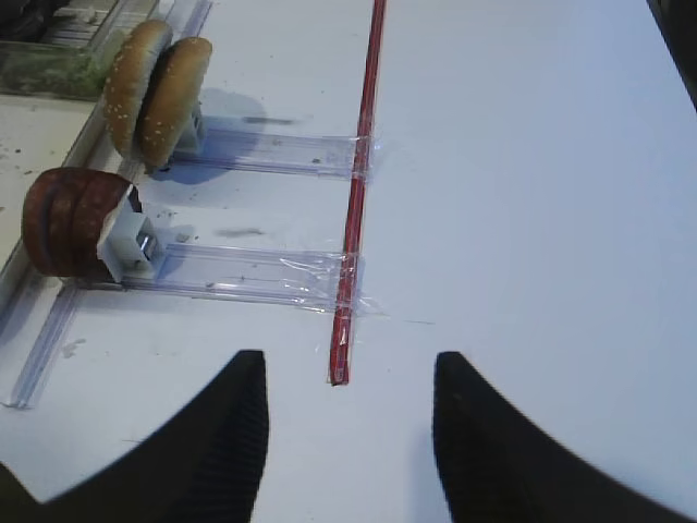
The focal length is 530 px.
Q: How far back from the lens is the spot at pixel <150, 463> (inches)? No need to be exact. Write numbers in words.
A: three inches
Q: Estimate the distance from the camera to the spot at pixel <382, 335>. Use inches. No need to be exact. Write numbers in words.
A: twelve inches
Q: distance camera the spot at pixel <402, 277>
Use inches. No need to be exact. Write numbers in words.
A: thirteen inches
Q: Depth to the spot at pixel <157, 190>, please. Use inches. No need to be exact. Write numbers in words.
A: fourteen inches
